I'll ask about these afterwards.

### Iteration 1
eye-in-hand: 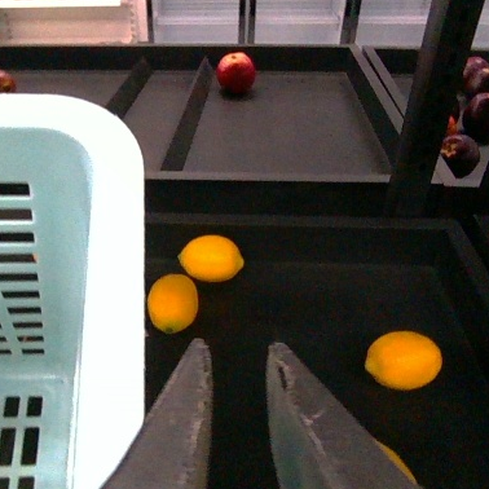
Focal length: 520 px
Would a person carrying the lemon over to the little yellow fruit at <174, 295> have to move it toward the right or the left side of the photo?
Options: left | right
left
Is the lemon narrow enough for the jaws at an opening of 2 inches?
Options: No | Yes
No

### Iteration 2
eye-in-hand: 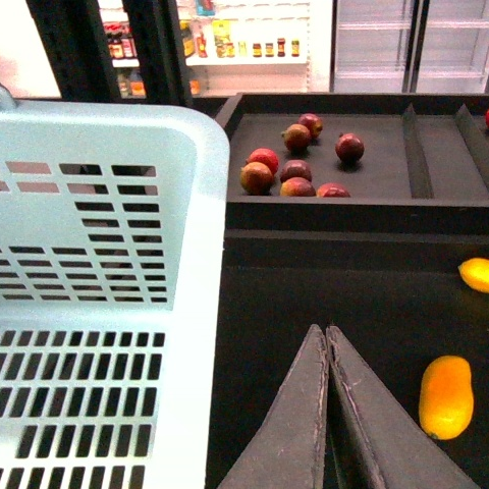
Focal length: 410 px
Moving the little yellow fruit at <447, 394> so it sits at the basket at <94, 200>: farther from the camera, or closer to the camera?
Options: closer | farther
closer
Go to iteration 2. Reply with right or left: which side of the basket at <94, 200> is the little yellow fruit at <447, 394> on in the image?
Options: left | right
right
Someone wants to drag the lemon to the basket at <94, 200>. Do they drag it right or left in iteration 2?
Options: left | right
left
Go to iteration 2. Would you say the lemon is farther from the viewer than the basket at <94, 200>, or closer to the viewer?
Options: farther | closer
farther
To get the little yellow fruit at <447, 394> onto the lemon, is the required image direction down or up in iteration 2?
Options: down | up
up
